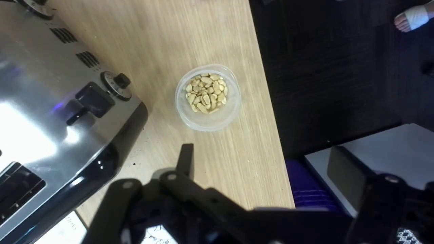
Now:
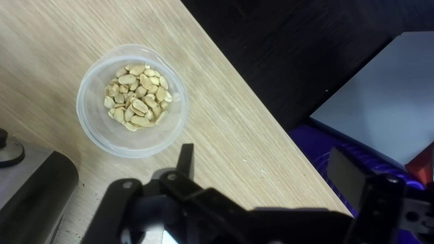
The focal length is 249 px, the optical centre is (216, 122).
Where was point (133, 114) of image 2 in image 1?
[200, 101]
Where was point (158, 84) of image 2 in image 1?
[222, 91]
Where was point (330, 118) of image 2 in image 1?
[321, 164]
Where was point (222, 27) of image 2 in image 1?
[267, 52]
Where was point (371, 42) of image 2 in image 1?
[383, 119]
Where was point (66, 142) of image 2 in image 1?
[148, 98]
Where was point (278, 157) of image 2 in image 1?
[270, 169]
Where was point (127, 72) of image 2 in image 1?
[208, 76]
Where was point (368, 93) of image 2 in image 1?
[360, 158]
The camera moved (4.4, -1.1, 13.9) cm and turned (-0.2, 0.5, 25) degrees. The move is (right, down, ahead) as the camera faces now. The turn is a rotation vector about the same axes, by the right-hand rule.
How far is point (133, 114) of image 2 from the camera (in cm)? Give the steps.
Match in image 1: (200, 101)
Lens distortion: small
Corrected for the turn = (200, 101) rotated by (0.2, -0.5, -25) degrees = (190, 109)
Disparity in x = 190 − 133 = 57 px
Pixels from centre = 190 − 216 = -26 px
Depth = (focal length × move right − pixels from centre × move ahead) ÷ disparity = (249 × 4.4 − (-26) × 13.9) ÷ 57 = (1095.6 − (-361.4)) ÷ 57 = 1457 ÷ 57 = 25.6 cm
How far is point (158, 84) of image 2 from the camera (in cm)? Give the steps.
Match in image 1: (222, 91)
Lens distortion: small
Corrected for the turn = (222, 91) rotated by (0.2, -0.5, -25) degrees = (206, 91)
Disparity in x = 206 − 158 = 48 px
Pixels from centre = 206 − 216 = -10 px
Depth = (focal length × move right − pixels from centre × move ahead) ÷ disparity = (249 × 4.4 − (-10) × 13.9) ÷ 48 = (1095.6 − (-139)) ÷ 48 = 1234.6 ÷ 48 = 25.7 cm
